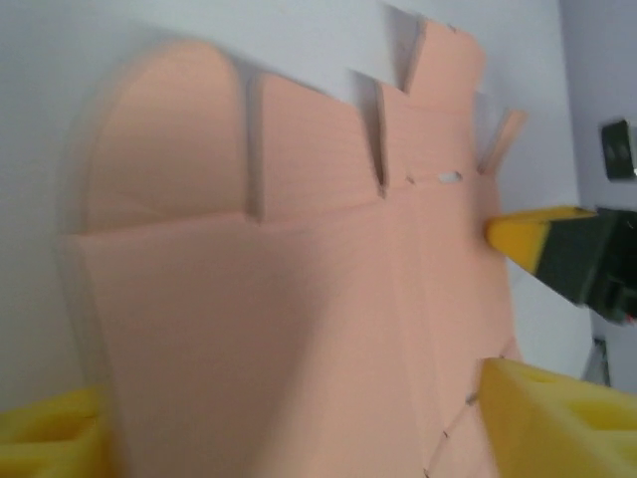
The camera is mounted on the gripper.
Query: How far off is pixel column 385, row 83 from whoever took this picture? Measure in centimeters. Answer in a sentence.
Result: The estimated depth of pixel column 385, row 83 from the camera is 20.3 centimeters.
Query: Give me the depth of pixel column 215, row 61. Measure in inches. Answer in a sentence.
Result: Pixel column 215, row 61 appears at a camera distance of 4.8 inches.
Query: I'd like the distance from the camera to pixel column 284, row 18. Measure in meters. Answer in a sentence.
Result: Looking through the camera, pixel column 284, row 18 is about 0.153 meters away.
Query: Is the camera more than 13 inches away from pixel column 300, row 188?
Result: No
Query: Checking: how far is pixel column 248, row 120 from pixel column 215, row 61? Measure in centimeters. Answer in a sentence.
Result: Taking depth into account, pixel column 248, row 120 and pixel column 215, row 61 are 2.1 centimeters apart.
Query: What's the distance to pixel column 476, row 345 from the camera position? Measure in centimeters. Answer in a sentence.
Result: Pixel column 476, row 345 is at a depth of 27.4 centimeters.
